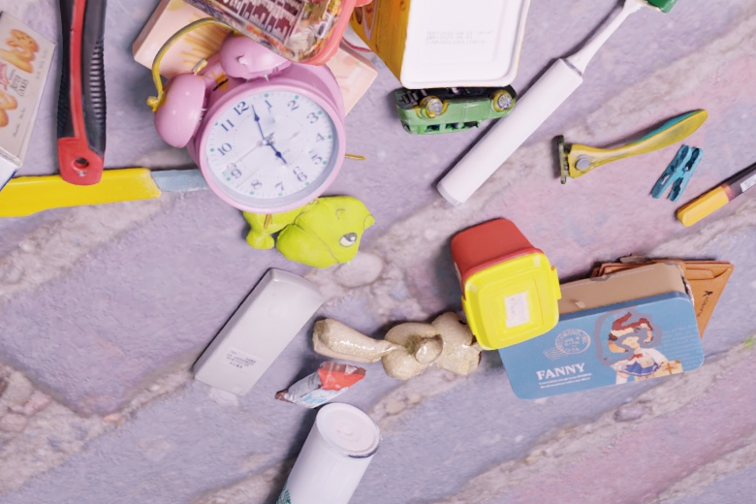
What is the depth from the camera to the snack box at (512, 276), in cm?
76.0
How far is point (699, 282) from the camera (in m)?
0.830
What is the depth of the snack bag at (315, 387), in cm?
81.9
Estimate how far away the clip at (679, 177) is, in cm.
76.9
